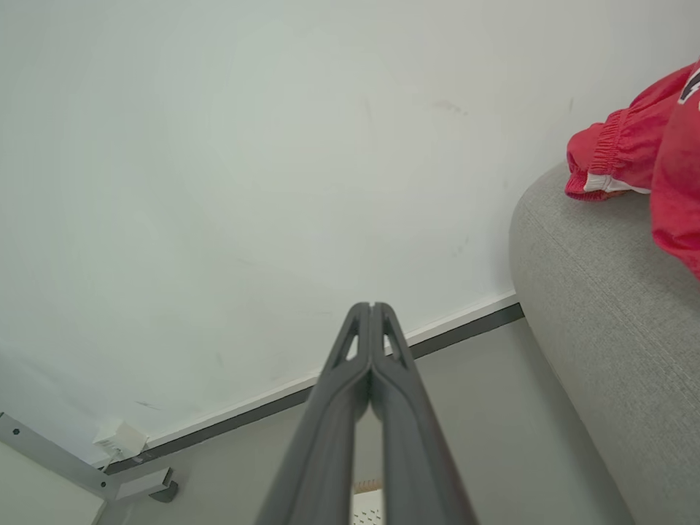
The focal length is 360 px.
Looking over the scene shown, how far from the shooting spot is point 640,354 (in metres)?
0.21

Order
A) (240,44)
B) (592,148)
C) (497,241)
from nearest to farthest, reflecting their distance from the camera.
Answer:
(592,148)
(240,44)
(497,241)

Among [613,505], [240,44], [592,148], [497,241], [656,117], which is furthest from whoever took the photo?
[497,241]

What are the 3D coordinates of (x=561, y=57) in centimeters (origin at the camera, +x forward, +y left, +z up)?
(47.4, -28.5, 27.8)

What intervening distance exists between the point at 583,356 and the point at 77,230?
77.3cm

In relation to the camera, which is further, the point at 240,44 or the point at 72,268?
the point at 72,268

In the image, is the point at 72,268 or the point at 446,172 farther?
the point at 72,268

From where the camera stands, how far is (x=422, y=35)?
477 mm

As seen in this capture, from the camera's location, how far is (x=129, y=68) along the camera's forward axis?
0.52 m

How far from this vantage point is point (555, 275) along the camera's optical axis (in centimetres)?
32.5

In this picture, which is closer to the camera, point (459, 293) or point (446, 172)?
point (446, 172)

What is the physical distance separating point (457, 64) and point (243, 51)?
0.942ft

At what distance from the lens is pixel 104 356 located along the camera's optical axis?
2.616 feet

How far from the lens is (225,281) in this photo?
26.97 inches

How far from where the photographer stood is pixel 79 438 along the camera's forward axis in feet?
3.15

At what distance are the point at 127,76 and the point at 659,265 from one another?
2.136 ft

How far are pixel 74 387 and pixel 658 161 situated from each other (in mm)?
1125

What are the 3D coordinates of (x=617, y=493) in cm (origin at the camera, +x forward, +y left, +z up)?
(38.4, -32.9, -28.4)

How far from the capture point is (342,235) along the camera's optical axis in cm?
62.6

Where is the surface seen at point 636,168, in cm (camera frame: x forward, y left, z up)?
(24.0, -20.3, 6.7)

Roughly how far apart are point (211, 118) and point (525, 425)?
26.09 inches

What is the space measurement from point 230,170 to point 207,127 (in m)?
0.07

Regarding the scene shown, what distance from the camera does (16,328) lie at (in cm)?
76.9
